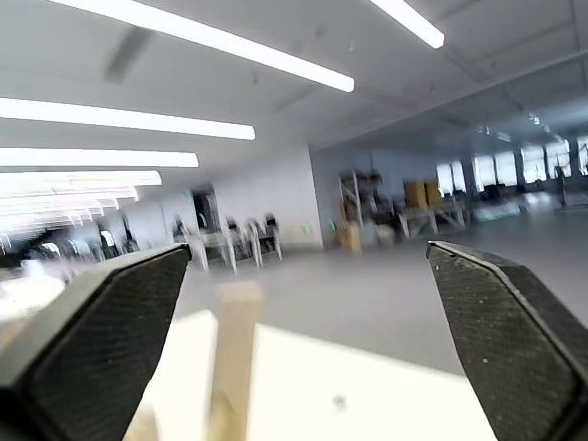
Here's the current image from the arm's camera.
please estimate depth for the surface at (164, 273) Roughly 85 millimetres from the viewpoint.
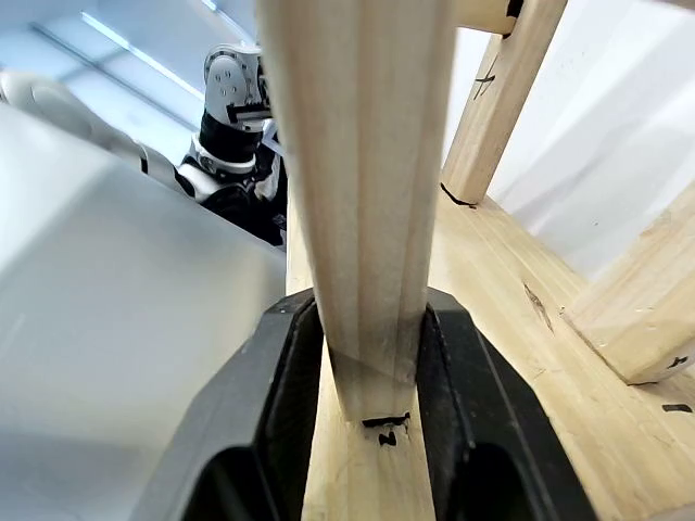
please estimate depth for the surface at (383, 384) Roughly 90 millimetres from the viewpoint.
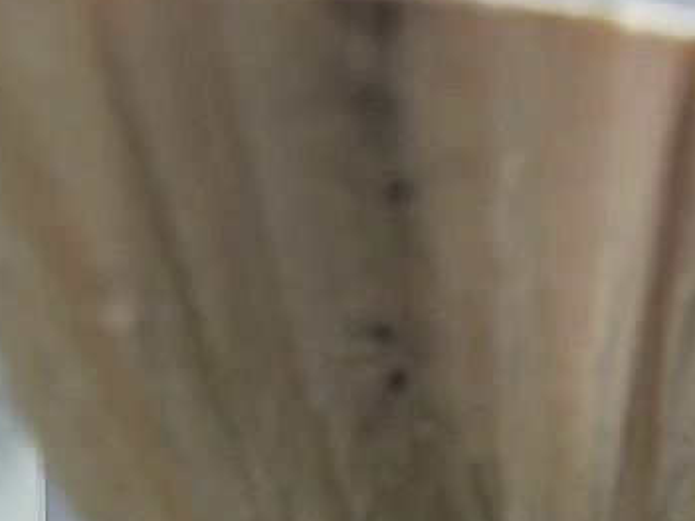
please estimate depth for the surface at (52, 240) Roughly 45 millimetres from the viewpoint.
